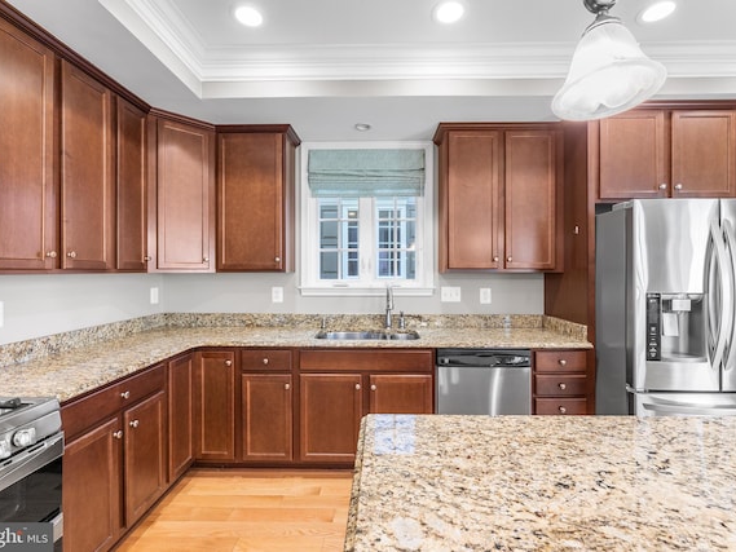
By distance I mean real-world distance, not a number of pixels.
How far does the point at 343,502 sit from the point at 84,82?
8.55 ft

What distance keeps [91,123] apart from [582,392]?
10.2ft

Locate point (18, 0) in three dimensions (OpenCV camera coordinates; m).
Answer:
(-1.35, -1.07, 1.74)

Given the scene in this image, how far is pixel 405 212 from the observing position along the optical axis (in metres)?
3.52

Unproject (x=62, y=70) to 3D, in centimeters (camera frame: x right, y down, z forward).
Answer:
(-142, -95, 208)

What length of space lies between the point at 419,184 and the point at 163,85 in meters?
1.84

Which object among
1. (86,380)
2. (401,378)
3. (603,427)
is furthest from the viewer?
(401,378)

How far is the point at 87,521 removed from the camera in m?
1.77

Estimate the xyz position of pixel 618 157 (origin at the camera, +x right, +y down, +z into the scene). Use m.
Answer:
(1.51, -0.72, 2.62)

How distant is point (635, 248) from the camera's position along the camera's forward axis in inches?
89.6

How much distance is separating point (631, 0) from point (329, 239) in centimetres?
238

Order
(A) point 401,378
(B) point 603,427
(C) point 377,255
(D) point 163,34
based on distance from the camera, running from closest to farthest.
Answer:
(B) point 603,427
(D) point 163,34
(A) point 401,378
(C) point 377,255

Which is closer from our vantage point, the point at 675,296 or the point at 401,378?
the point at 675,296

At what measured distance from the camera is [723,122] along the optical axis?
262 centimetres

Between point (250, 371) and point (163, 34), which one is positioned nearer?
point (163, 34)

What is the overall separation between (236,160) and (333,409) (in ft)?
5.99

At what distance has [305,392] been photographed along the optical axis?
9.12 feet

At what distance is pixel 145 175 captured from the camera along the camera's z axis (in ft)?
9.20

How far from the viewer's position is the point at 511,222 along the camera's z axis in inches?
118

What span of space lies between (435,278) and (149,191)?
2.08 m

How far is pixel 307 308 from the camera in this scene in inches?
136

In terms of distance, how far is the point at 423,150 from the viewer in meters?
3.42

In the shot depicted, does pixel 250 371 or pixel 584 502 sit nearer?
pixel 584 502
